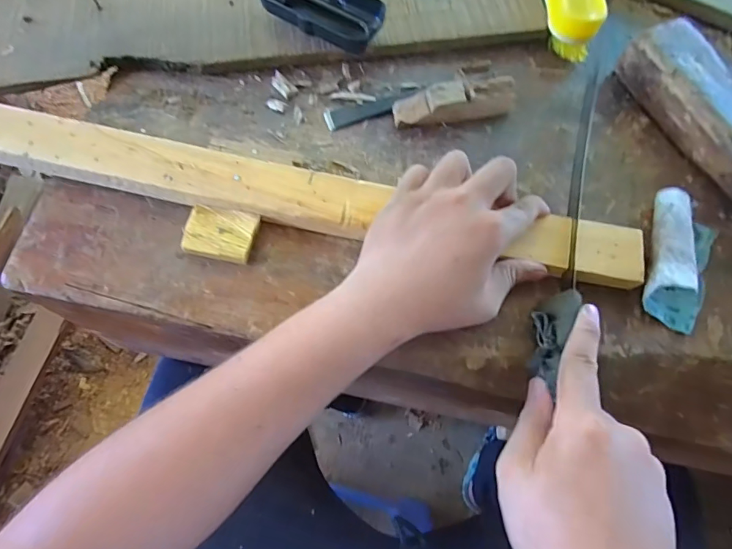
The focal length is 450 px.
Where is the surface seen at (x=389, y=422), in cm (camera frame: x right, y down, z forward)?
(4.9, 31.6, 95.3)

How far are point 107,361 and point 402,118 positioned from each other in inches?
36.68

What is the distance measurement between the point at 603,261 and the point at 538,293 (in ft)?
0.159

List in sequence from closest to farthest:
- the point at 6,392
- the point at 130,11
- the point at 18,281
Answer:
the point at 18,281 → the point at 130,11 → the point at 6,392

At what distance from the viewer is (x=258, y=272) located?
328mm

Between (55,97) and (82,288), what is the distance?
0.624 ft

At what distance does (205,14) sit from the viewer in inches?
15.42

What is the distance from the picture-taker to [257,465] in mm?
264

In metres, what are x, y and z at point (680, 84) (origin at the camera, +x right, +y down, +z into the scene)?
(0.246, -0.149, 0.361)

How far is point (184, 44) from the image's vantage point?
0.379m

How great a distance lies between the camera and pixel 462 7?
0.406m

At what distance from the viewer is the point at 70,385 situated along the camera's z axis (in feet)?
3.203

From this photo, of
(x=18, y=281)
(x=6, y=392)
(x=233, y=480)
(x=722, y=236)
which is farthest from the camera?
(x=6, y=392)

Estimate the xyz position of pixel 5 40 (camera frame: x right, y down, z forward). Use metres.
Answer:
(-0.315, -0.204, 0.377)

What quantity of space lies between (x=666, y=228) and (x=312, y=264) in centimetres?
25.6

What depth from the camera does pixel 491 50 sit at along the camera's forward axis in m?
0.414

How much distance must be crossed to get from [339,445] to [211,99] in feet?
2.486

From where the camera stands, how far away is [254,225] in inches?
12.91

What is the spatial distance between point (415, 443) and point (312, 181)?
75.0 cm

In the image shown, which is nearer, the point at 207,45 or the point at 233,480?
the point at 233,480

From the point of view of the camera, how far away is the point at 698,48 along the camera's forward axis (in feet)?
1.207

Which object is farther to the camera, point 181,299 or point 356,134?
point 356,134

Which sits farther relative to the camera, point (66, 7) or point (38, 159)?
point (66, 7)
